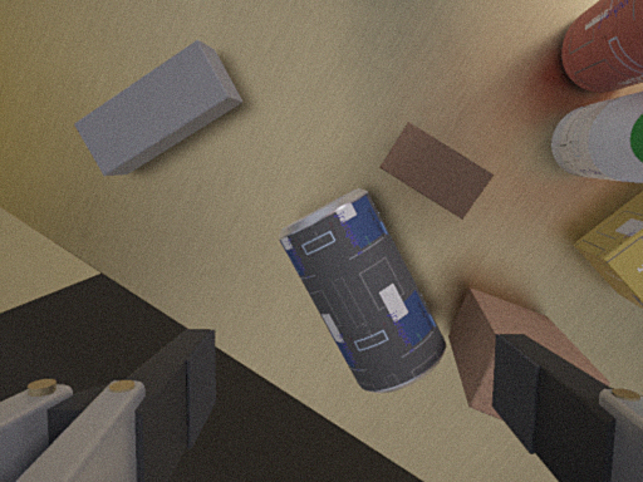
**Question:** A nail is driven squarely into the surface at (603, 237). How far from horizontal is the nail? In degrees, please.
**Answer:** 0 deg

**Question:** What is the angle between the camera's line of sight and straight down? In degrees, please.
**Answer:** 14 deg

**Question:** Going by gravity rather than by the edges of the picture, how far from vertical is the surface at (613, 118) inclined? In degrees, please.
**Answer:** 26 deg

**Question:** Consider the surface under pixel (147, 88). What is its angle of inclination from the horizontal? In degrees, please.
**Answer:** 0 deg

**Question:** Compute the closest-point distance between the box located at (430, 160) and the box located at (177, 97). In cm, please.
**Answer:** 10.9 cm

